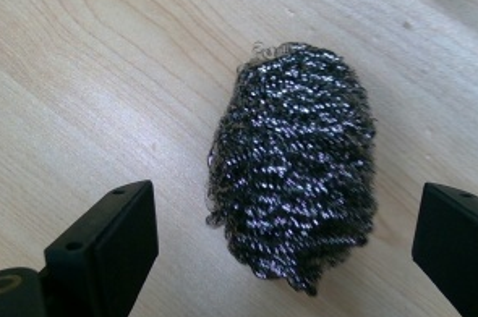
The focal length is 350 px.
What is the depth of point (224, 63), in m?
0.13
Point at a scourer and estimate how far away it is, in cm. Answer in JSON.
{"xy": [292, 201], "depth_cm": 8.7}
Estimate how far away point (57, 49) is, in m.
0.14
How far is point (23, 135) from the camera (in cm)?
14.9
